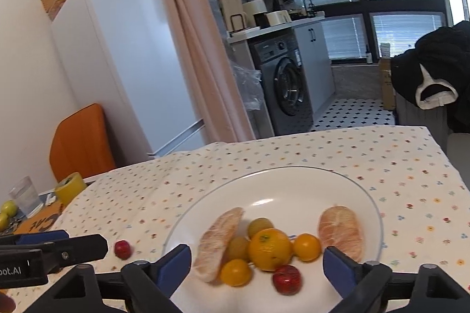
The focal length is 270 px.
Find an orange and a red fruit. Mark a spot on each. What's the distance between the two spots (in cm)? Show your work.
Orange: pixel (270, 245), depth: about 22.3 cm
Red fruit: pixel (286, 279), depth: about 20.4 cm
Gap across the image: about 2.7 cm
Depth gap = 22.3 - 20.4 = 1.9 cm
Total distance = sqrt(gap across the image^2 + depth gap^2) = sqrt(2.7^2 + 1.9^2) = 3.3 cm
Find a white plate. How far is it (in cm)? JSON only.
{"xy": [290, 195], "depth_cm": 30.0}
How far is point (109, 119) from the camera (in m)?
1.048
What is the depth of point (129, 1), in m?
0.800
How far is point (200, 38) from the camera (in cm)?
107.7
